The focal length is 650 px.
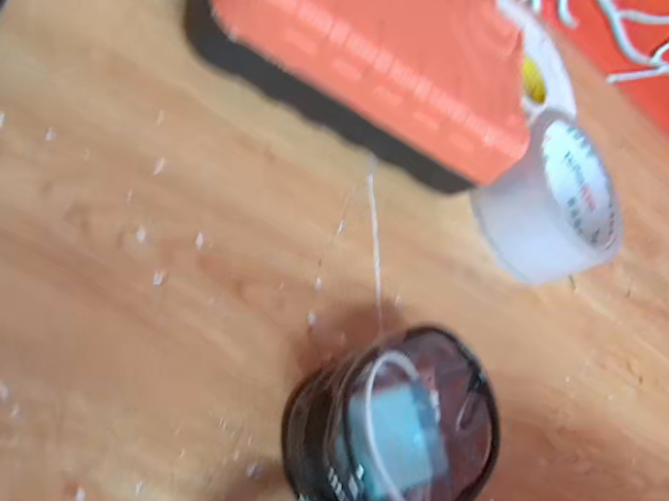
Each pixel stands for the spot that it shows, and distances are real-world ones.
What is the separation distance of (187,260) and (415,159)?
15.2 centimetres

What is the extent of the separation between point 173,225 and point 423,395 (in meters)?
0.127

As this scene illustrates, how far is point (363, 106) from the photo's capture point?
327mm

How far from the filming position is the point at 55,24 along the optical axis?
0.264 meters

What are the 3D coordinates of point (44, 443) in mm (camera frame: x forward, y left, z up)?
(200, 97, -60)

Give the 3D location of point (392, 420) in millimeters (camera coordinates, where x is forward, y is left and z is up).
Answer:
(267, -22, -66)

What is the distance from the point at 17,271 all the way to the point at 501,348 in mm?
280

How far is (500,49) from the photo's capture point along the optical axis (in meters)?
0.390

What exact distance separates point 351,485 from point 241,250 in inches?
4.18

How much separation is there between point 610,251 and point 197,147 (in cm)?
26.5

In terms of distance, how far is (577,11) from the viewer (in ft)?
2.092

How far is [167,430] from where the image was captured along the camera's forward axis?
0.233 metres

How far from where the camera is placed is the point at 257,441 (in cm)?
25.9

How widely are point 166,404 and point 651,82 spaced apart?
62.0 centimetres

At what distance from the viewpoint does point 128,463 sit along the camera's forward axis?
21.8cm

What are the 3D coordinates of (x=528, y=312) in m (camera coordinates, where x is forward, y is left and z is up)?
(0.433, -0.118, -0.040)

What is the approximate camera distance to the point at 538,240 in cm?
40.9

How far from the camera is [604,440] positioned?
44.3cm
